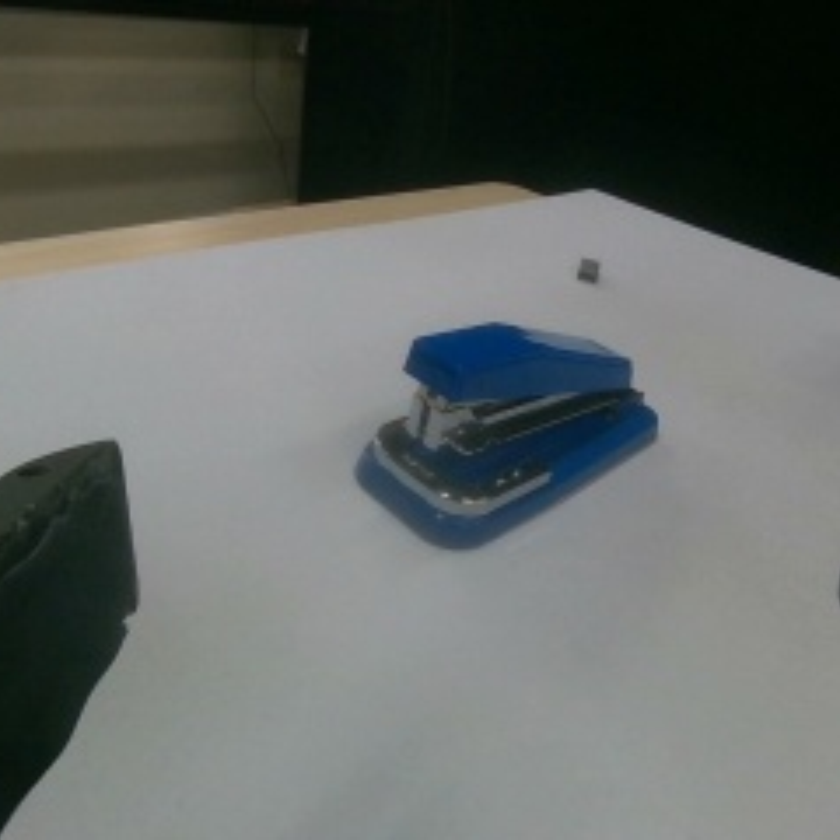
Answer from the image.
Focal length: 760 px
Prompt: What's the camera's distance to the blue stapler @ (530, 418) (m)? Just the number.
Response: 0.276

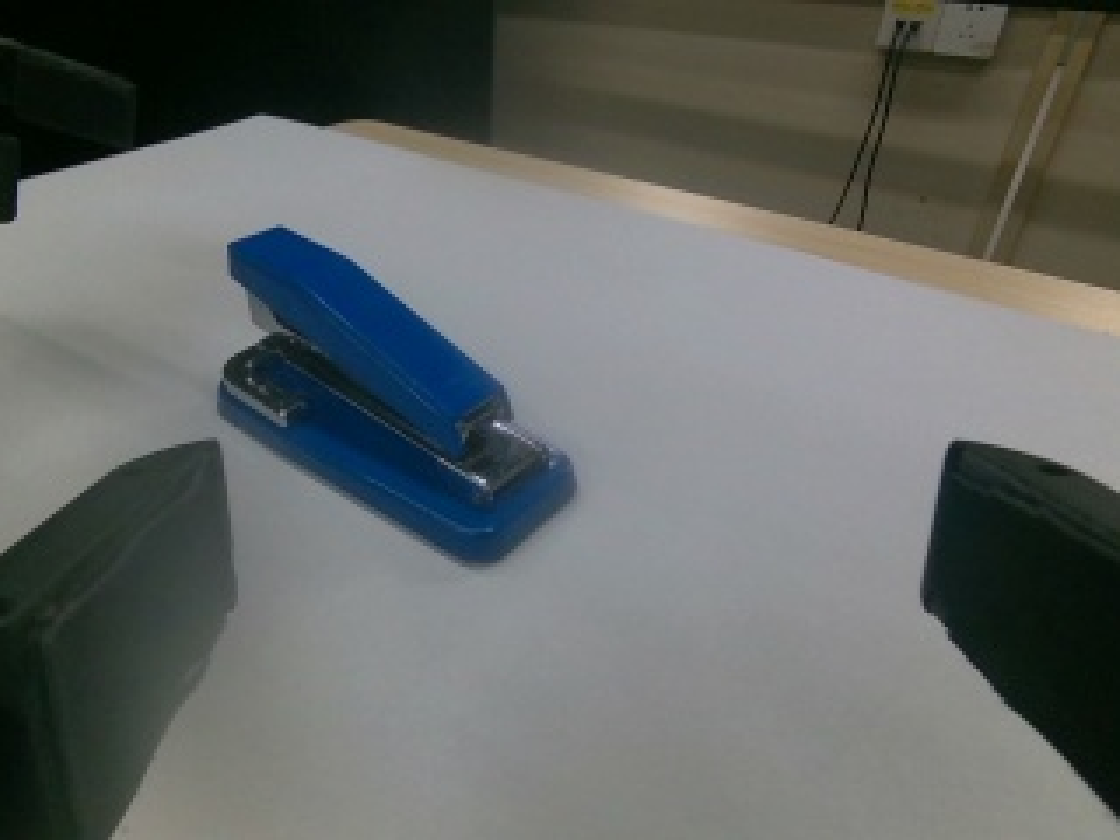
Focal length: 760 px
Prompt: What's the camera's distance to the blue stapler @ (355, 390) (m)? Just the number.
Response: 0.243

